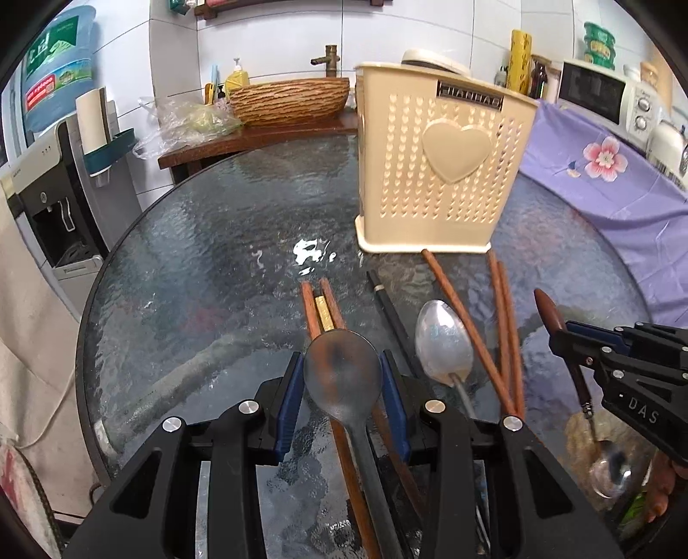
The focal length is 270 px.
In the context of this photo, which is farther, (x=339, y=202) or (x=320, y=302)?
(x=339, y=202)

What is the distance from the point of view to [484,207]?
0.658ft

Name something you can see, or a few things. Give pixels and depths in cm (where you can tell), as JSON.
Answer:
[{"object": "round dark glass desk", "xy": [207, 241]}, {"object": "heart", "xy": [443, 163], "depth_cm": 17.0}, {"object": "shiny silver spoon", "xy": [443, 340], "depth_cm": 15.2}]

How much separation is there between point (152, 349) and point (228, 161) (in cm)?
42.3

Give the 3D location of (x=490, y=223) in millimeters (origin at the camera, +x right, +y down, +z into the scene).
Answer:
(136, -61, 213)

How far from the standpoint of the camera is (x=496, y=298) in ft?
0.62

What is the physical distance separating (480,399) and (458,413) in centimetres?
8.5

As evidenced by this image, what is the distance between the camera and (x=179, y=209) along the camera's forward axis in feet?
1.01

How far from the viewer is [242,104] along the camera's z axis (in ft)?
1.89

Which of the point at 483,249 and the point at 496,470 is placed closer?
the point at 496,470

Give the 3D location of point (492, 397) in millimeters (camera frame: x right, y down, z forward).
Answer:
(94, 68, 137)

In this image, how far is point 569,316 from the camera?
17.8 cm

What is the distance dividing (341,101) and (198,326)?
0.77m

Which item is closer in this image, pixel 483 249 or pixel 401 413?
pixel 401 413

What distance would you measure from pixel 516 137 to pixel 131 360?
0.34 metres

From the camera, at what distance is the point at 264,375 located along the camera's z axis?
151mm

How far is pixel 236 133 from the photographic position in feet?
2.06

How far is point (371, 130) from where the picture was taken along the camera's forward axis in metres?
0.15
